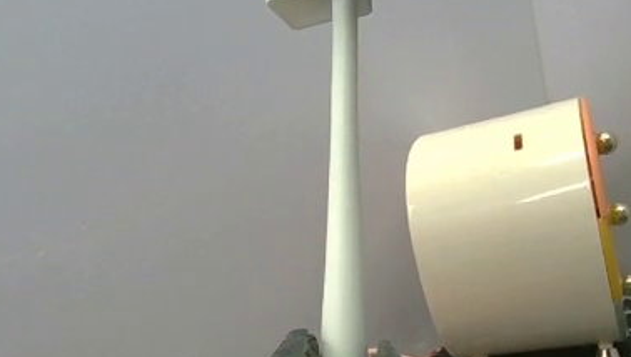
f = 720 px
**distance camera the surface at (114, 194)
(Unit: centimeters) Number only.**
63.4

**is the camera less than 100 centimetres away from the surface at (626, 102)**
yep

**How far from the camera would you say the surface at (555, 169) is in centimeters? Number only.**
61.4

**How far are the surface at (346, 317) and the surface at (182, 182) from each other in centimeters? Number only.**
54.7

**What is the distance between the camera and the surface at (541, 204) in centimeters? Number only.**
61.1

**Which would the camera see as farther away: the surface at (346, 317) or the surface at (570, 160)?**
surface at (570, 160)

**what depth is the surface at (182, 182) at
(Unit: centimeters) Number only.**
66.9

